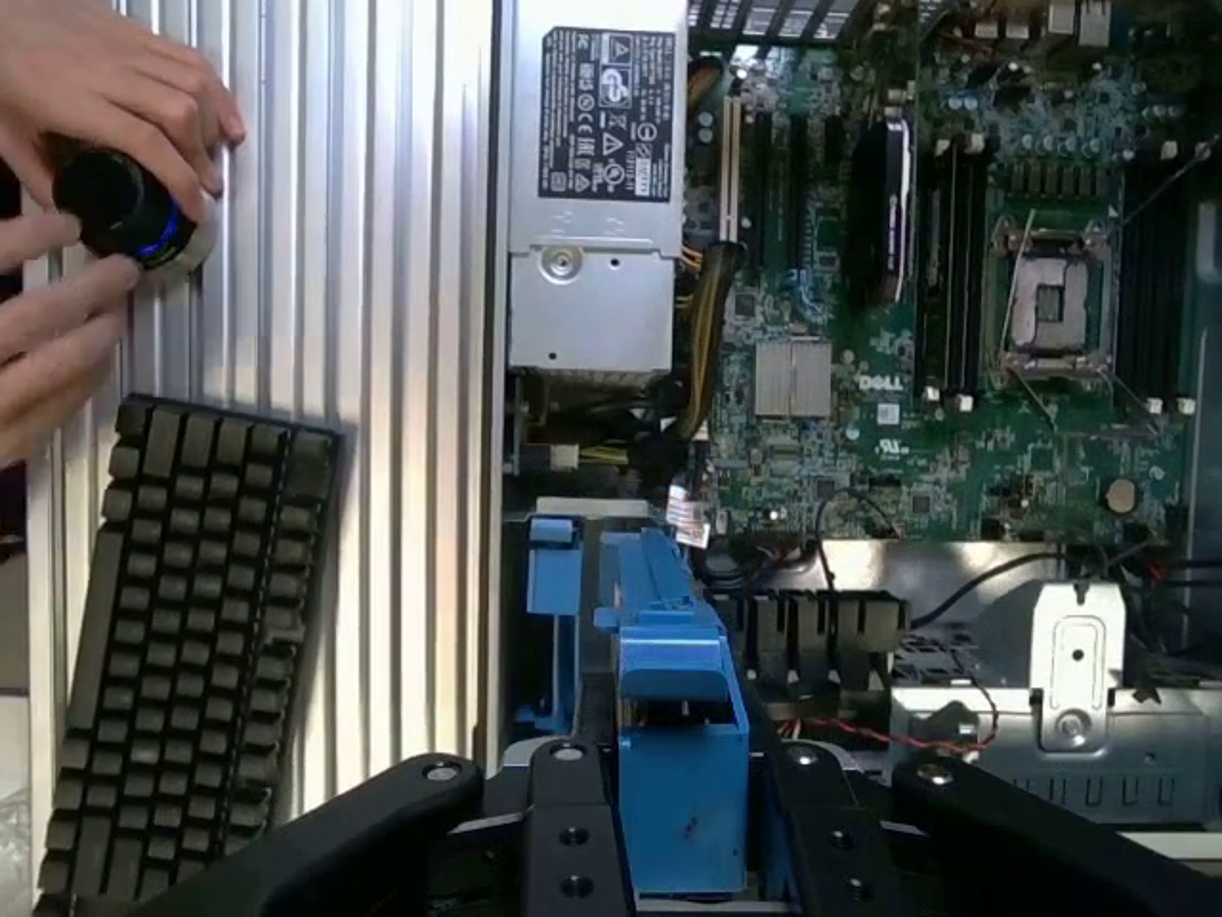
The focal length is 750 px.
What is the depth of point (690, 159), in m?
0.43
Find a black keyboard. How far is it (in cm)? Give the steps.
Location: (218, 495)
Endpoints: (79, 652), (292, 690)
Apparent size = √((292 - 79)² + (690 - 652)²) = 216 px
True size ≈ 12.0 cm
Distance from the camera = focal length · true size / apparent size = 750 · 12.0 / 216 = 41.7 cm
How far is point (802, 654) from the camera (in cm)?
37.1
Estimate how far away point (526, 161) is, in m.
0.28
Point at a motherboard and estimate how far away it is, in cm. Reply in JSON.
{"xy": [961, 323], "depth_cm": 43.7}
